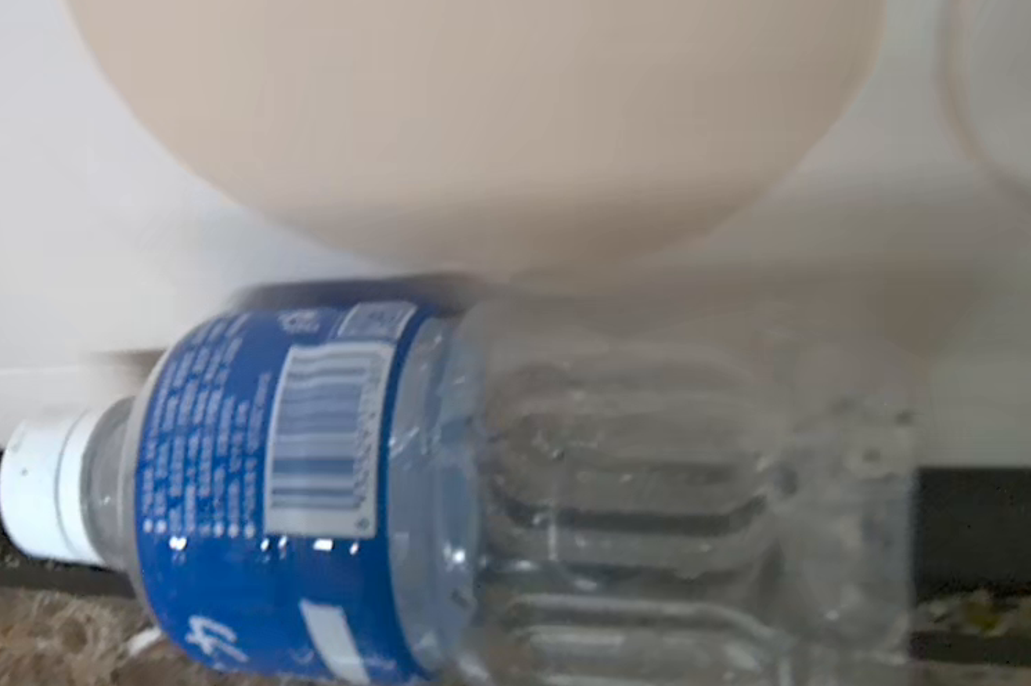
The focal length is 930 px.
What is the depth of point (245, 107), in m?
0.14
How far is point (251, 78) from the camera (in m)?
0.13
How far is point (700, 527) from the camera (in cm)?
12.8
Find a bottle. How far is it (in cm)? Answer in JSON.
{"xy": [660, 497], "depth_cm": 13.1}
